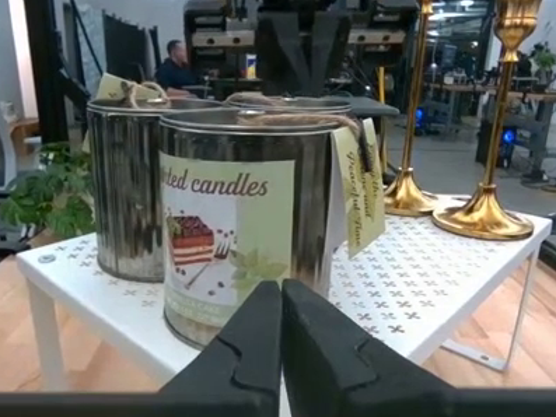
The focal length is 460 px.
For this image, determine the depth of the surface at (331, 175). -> 16.9cm
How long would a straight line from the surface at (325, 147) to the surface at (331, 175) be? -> 1.1cm
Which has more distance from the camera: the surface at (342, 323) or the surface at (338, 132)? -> the surface at (338, 132)
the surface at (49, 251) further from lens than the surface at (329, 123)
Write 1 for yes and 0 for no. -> 1
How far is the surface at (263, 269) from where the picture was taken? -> 16.4cm
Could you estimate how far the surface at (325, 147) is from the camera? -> 16.3cm
